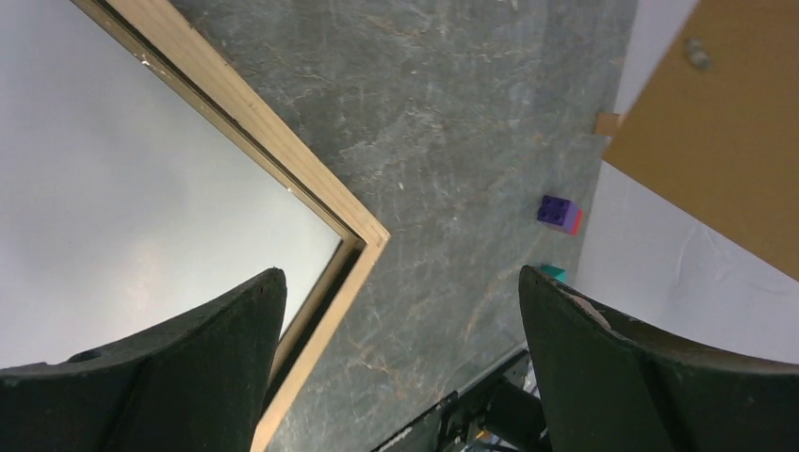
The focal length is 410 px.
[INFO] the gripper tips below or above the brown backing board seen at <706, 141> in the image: below
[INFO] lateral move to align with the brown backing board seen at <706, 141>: right 8.3in
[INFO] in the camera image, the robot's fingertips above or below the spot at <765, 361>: above
